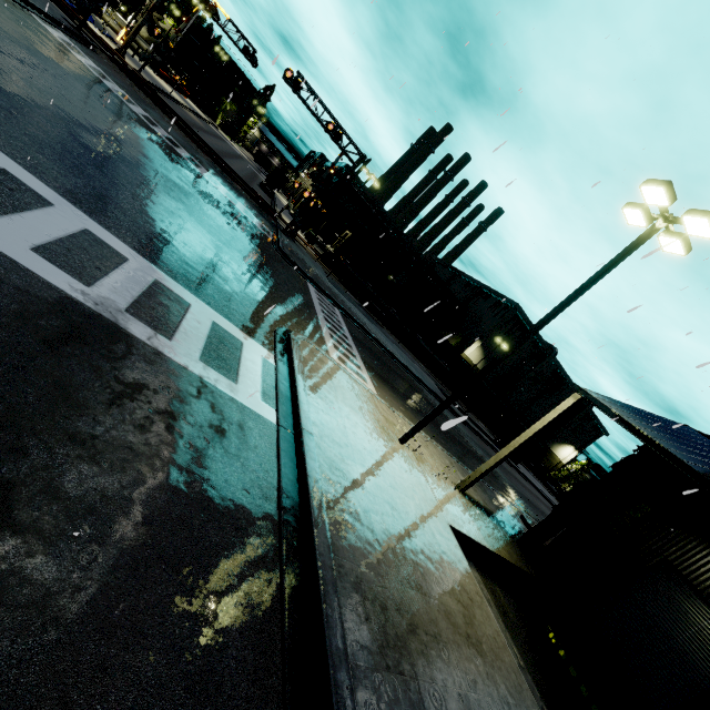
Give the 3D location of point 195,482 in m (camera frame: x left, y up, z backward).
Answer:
(1.98, -1.58, -4.42)

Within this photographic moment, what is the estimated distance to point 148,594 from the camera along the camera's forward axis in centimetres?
314

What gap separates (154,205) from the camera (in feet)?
34.7

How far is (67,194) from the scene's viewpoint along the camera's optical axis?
7.07m

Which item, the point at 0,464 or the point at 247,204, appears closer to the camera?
the point at 0,464

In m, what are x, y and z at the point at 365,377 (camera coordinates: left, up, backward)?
(-0.46, -1.00, -15.57)

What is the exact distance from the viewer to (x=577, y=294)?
10.1m

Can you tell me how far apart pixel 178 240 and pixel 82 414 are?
24.6 feet

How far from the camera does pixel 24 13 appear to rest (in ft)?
50.9

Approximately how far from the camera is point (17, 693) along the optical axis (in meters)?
2.20

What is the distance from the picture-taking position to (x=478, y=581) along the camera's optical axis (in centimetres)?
998

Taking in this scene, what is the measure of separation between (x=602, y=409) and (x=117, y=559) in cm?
1241

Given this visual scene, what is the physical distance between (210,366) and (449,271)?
7363 centimetres

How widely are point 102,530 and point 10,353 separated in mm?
2181

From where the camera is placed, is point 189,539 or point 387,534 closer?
point 189,539

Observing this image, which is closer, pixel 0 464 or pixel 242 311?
pixel 0 464

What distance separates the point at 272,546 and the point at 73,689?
239 cm

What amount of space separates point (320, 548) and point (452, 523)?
6.15 m

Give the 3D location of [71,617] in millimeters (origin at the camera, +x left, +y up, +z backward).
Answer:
(2111, -1954, -2645)

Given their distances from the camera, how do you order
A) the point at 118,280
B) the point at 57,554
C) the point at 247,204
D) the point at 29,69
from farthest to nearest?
1. the point at 247,204
2. the point at 29,69
3. the point at 118,280
4. the point at 57,554

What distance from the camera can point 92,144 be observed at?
1024 centimetres

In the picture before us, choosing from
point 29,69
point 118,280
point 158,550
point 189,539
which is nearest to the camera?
point 158,550

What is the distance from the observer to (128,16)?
2000 inches
